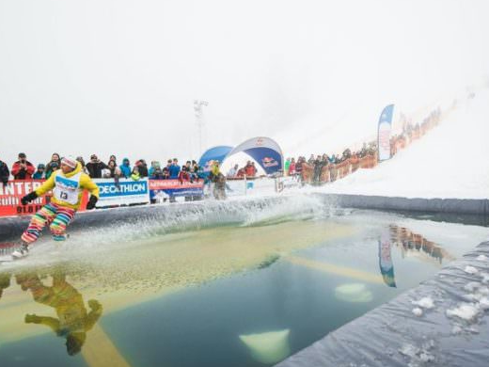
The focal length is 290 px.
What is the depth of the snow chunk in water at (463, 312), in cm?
170.6
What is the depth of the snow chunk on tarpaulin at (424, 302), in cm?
182.3
